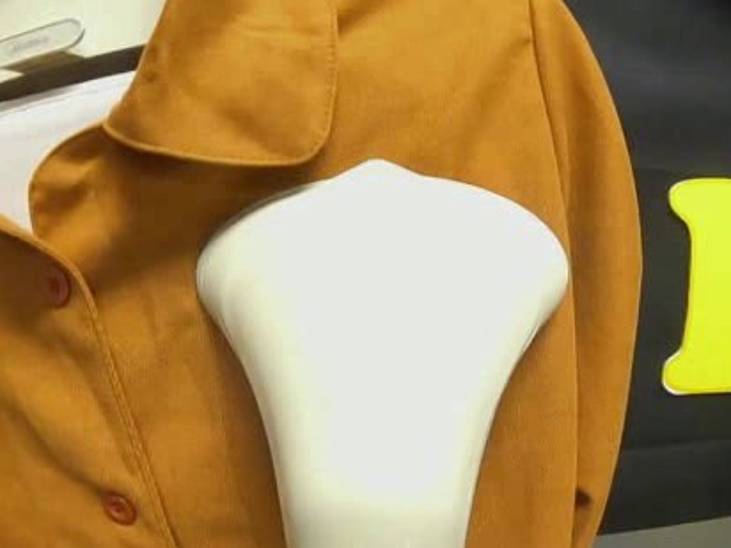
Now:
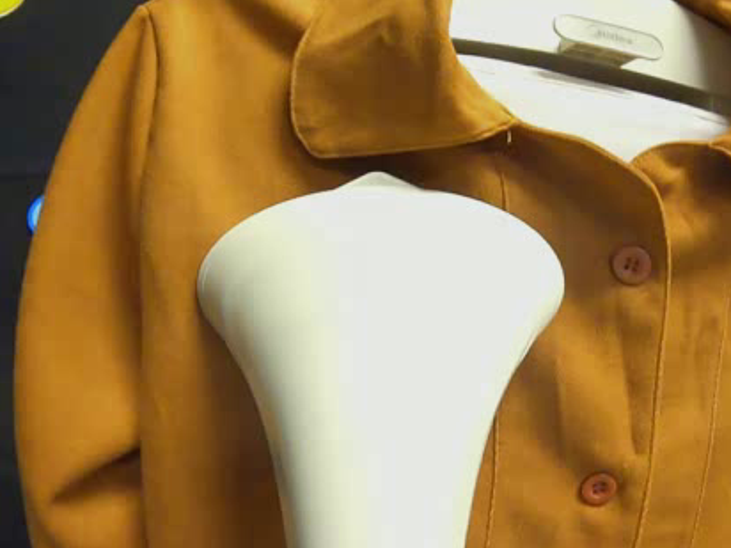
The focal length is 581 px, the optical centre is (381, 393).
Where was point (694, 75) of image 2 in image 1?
[163, 26]
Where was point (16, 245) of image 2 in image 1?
out of view
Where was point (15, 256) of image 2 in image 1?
out of view
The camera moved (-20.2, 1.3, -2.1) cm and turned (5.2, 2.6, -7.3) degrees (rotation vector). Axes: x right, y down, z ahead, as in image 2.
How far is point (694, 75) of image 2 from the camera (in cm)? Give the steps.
Match in image 1: (163, 26)
Lens distortion: too large to triangulate
Estimated depth: about 18.8 cm
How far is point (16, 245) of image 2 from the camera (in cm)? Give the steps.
Match in image 1: out of view, so can't triangulate
Estimated depth: about 51.7 cm
